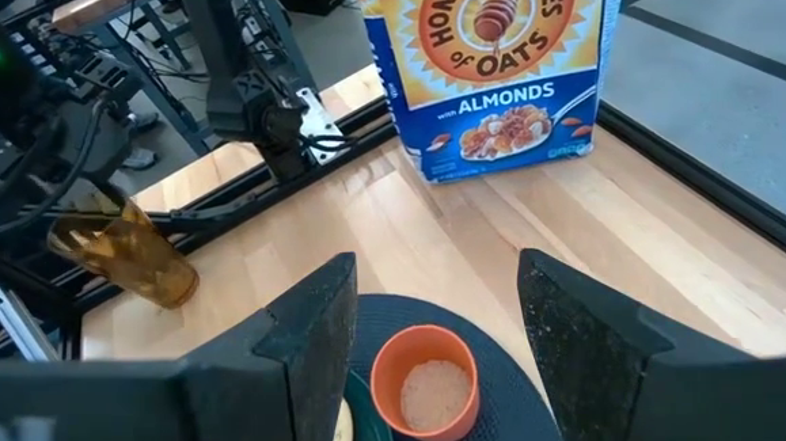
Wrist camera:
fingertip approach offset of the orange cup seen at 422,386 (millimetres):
219
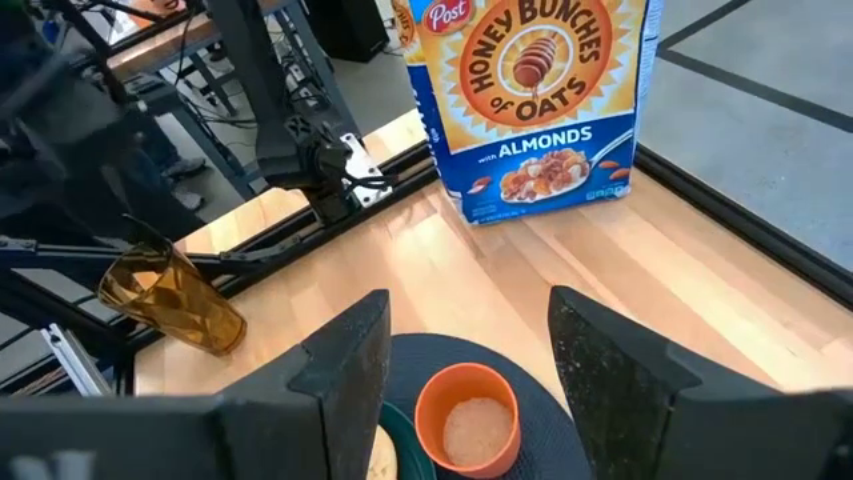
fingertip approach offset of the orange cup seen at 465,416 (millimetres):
228
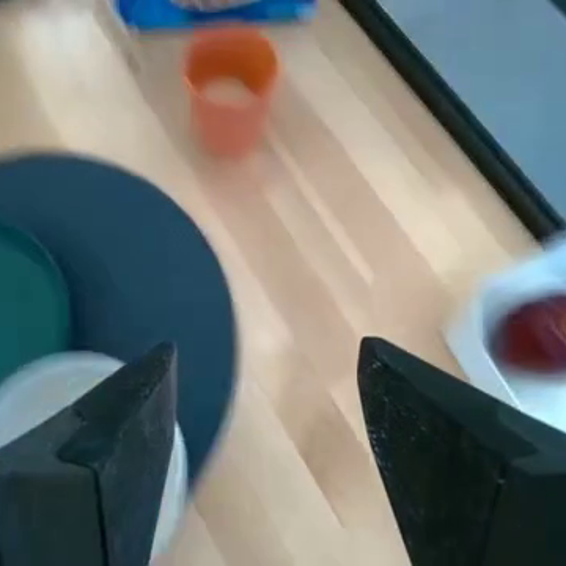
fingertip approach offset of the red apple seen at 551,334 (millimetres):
233
